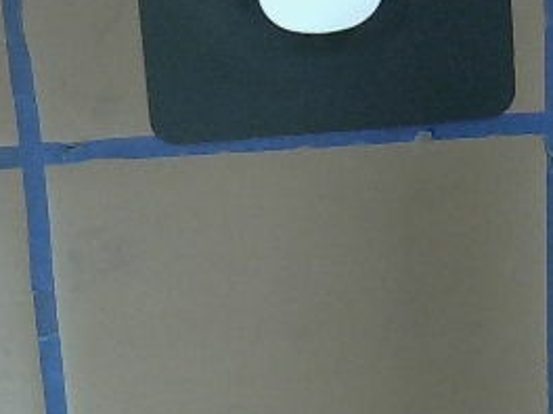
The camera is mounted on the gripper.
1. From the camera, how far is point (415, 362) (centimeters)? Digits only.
45.8
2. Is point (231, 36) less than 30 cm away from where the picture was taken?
no
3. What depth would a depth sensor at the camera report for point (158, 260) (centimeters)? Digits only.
44.9
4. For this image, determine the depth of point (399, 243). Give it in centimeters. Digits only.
45.2
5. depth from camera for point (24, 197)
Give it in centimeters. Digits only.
44.5
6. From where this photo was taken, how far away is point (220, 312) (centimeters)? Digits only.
45.2
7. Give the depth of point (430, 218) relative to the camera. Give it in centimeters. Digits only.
45.2
